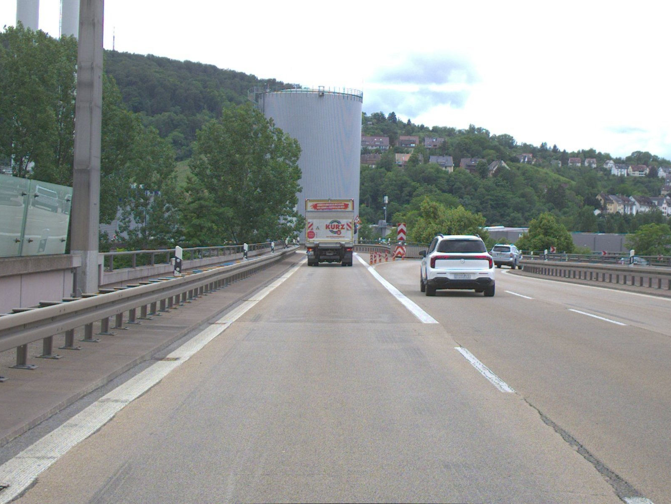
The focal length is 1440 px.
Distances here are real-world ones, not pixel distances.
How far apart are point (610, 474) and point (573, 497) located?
80 cm

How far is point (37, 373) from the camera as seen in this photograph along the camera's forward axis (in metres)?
14.4

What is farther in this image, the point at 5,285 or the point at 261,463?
the point at 5,285

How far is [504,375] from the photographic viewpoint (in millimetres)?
16005

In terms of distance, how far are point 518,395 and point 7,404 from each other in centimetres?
491

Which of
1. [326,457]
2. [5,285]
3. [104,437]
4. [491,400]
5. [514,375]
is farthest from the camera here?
[5,285]

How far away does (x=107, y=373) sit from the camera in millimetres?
14853

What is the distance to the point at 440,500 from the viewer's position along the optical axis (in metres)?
8.26

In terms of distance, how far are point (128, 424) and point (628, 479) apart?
13.9 feet

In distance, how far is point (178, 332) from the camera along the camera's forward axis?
70.2 ft

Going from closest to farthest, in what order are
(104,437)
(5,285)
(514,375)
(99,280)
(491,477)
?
(491,477) < (104,437) < (514,375) < (5,285) < (99,280)

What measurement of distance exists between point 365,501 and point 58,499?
68.7 inches

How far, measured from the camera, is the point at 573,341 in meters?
21.7

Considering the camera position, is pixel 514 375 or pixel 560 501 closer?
pixel 560 501

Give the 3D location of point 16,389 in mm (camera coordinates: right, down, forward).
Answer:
(-2888, 1230, 13047)

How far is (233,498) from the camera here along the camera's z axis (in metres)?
8.26

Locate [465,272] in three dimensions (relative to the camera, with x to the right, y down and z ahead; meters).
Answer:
(3.42, 0.53, 37.66)

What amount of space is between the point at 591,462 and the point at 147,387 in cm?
590

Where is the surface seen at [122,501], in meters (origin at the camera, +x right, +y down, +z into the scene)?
(-1.21, 1.41, 8.18)

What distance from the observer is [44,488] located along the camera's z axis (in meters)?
8.52

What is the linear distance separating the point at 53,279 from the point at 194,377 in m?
5.40

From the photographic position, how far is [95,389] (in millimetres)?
13350

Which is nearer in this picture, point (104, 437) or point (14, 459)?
point (14, 459)
